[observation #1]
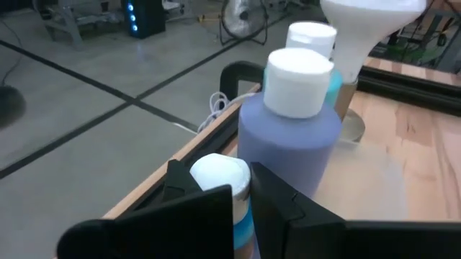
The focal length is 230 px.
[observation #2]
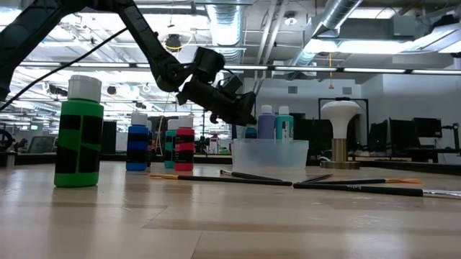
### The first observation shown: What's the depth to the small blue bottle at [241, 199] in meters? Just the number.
0.10

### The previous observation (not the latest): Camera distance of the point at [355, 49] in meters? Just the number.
0.24

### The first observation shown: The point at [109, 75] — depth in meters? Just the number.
2.23

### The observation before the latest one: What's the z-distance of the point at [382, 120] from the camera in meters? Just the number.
0.34

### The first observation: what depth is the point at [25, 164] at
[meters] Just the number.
1.35

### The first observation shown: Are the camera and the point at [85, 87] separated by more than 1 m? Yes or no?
Yes

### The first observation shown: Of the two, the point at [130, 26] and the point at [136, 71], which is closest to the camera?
point at [136, 71]

